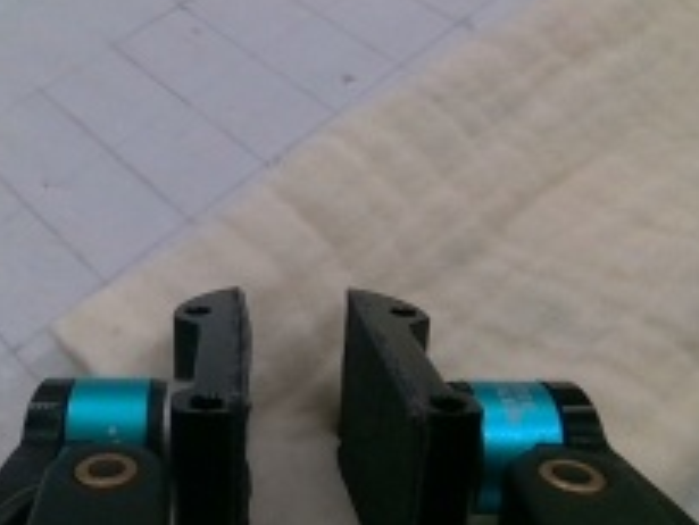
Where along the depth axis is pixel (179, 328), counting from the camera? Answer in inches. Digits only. 3.5
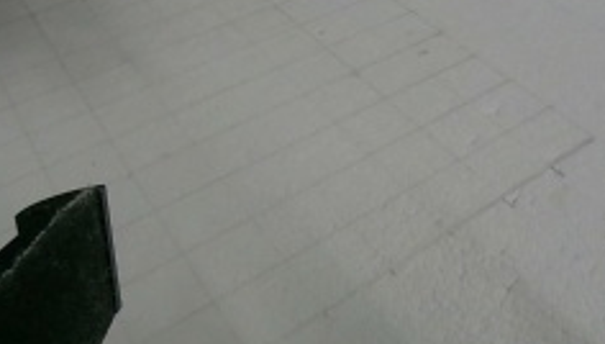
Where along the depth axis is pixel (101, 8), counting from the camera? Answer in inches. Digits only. 10.1
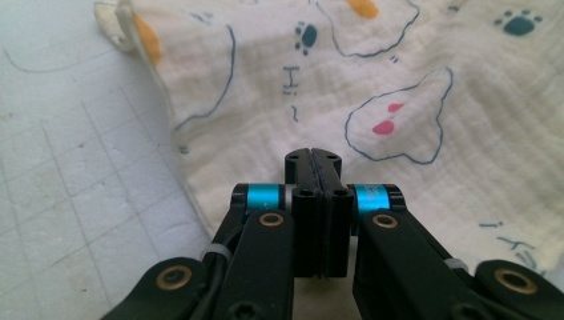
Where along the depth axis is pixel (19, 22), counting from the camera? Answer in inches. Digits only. 7.1
